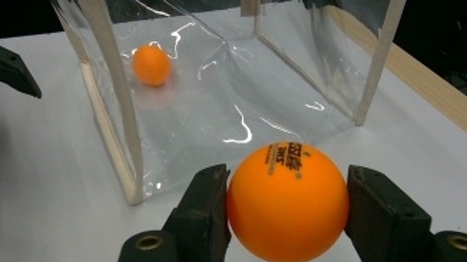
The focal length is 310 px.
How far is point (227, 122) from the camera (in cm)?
31.2
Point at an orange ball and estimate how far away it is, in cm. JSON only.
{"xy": [151, 62], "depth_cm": 31.5}
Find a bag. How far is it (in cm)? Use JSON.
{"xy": [278, 60], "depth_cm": 39.1}
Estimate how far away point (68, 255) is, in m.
0.21
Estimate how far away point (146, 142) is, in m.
0.28
